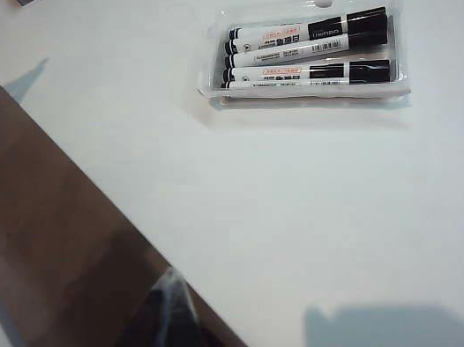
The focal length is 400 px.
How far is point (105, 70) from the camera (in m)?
0.448
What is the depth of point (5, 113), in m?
0.467
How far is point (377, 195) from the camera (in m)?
0.302
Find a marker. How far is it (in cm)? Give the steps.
Pixel: (247, 39)
Edge pixels: (225, 42), (387, 17)
Apparent size = sqrt((387 - 225)**2 + (42 - 17)**2) = 164 px
Actual size ~ 14.4 cm
Distance from the camera = focal length * actual size / apparent size = 400 * 14.4 / 164 = 35.1 cm
